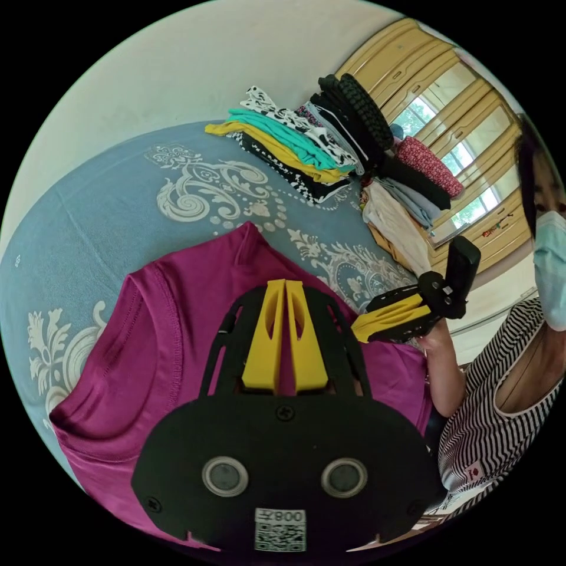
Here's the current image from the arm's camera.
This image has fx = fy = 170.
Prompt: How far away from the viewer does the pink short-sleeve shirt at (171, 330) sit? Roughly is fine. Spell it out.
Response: Thirteen centimetres

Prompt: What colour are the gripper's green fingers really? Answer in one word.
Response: Yellow

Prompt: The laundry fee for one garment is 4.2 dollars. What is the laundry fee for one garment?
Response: The laundry fee for one garment is 4.2 dollars.

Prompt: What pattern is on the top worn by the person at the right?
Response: The top has black and white stripes.

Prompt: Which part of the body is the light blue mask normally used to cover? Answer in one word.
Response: Face

